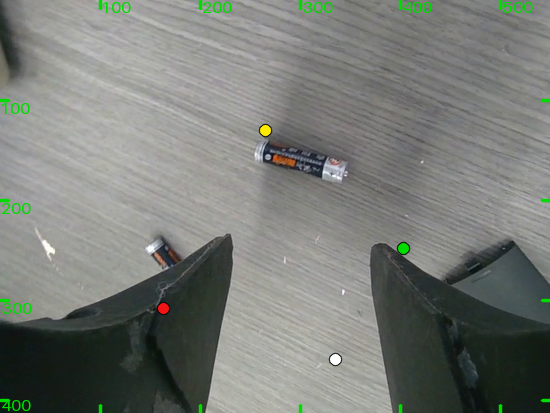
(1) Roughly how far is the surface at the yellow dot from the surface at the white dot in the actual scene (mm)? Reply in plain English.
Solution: My estimate is 133 millimetres.
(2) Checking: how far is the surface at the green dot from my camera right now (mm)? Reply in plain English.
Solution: I'd estimate 172 millimetres.
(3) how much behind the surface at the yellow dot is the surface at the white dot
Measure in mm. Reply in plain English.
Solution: Roughly 35 millimetres.
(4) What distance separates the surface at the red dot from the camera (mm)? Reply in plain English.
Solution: I'd estimate 84 millimetres.
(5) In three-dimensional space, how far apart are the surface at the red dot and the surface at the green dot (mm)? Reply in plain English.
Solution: Just about 122 millimetres.
